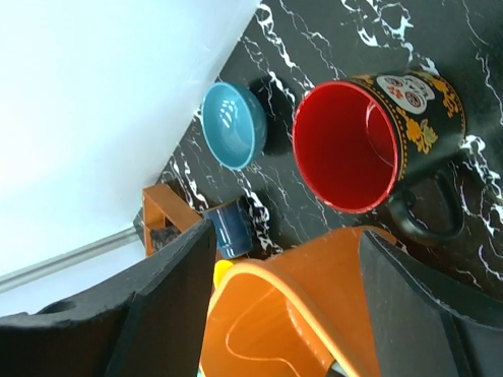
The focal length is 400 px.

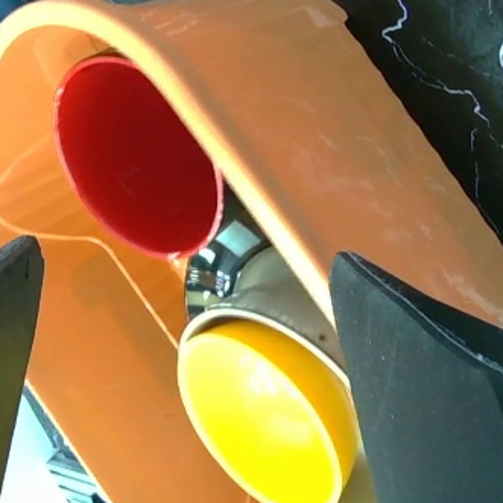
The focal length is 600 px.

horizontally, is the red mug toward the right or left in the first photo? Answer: right
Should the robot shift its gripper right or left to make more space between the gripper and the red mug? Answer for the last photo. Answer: right
